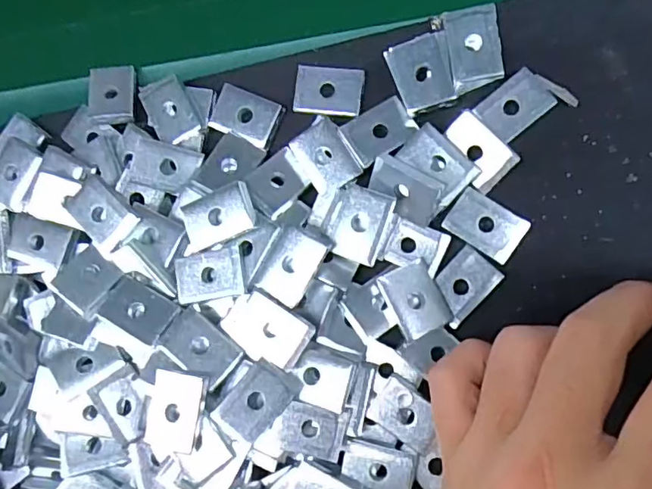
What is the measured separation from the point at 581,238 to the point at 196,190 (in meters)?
0.15

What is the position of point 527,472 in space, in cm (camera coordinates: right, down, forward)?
(5.6, 6.4, 15.1)

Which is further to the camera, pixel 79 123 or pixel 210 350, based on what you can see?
pixel 79 123

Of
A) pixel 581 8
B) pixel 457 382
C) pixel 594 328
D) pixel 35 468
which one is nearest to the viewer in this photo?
pixel 594 328

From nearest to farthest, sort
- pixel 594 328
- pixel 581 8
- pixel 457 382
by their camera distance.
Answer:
pixel 594 328, pixel 457 382, pixel 581 8

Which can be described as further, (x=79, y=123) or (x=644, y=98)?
(x=79, y=123)

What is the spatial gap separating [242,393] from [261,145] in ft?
0.33

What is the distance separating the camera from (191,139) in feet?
0.77

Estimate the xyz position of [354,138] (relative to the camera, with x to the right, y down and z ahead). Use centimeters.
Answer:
(1.1, -4.2, 21.4)

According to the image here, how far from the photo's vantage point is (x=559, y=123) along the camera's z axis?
21.1 centimetres

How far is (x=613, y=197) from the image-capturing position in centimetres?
20.7

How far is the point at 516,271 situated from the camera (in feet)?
0.70

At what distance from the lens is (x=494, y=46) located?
0.21m

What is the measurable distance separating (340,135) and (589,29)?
0.343 feet

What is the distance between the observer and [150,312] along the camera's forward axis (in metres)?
0.21

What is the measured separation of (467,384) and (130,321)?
12.8 centimetres

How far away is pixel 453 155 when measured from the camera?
0.21 meters

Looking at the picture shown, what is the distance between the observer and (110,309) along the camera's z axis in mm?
214

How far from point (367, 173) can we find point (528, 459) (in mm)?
115

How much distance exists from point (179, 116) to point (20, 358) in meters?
0.12

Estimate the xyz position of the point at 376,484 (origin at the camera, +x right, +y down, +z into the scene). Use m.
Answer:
(0.020, 0.092, 0.209)

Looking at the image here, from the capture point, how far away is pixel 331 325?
215 millimetres

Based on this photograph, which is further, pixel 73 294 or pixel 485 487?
pixel 73 294
